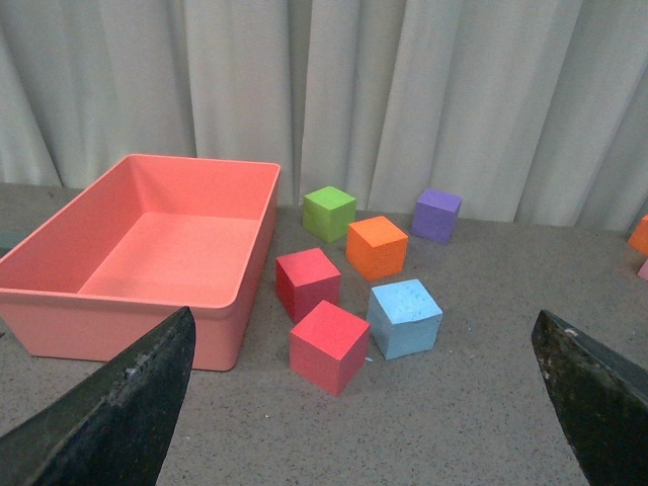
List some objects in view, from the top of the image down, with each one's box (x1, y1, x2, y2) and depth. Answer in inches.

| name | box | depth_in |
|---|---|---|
| gray curtain | [0, 0, 648, 230] | 24.4 |
| pink plastic bin | [0, 155, 279, 371] | 24.4 |
| green cube | [303, 186, 356, 243] | 24.1 |
| purple cube | [411, 188, 462, 244] | 25.0 |
| orange cube | [628, 215, 648, 256] | 26.6 |
| orange cube | [346, 216, 408, 280] | 21.0 |
| pink cube | [275, 248, 341, 323] | 18.4 |
| light blue cube | [367, 279, 442, 359] | 16.8 |
| pink cube | [290, 301, 370, 396] | 15.2 |

